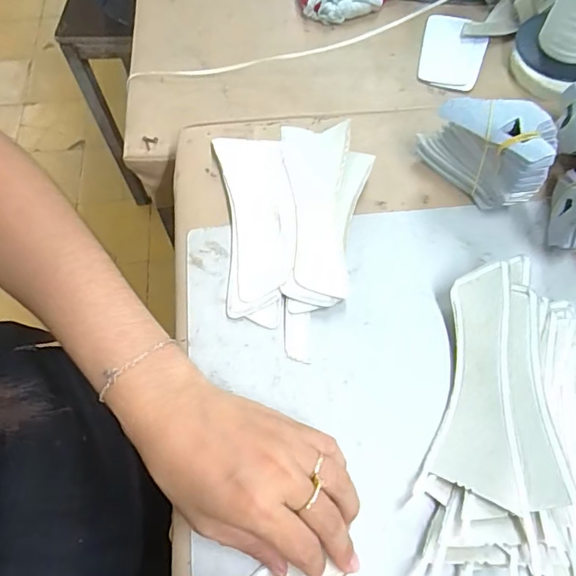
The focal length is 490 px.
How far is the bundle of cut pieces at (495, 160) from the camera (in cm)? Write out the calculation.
Opposite edges: (416, 151), (556, 151)
Physical size ≈ 11.0 cm
Size in pixels = 556 − 416 = 140 px
Depth = focal length × physical size ÷ size in pixels = 490 × 11.0 ÷ 140 = 38.5 cm
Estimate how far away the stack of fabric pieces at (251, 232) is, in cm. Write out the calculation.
Opposite edges: (250, 140), (266, 327)
Physical size ≈ 15.0 cm
Size in pixels = √((266 − 250)² + (327 − 140)²) = 188 px
Depth = focal length × physical size ÷ size in pixels = 490 × 15.0 ÷ 188 = 39.1 cm
